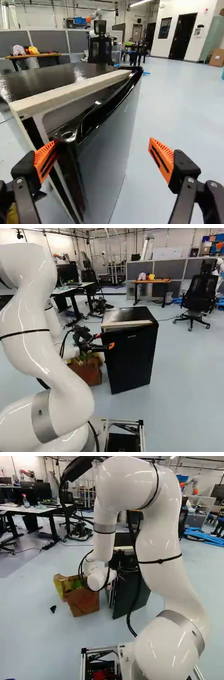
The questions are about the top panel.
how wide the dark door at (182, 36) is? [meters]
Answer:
0.8
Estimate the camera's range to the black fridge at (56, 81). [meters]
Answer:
0.3
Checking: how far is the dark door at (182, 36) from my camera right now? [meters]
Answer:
5.3
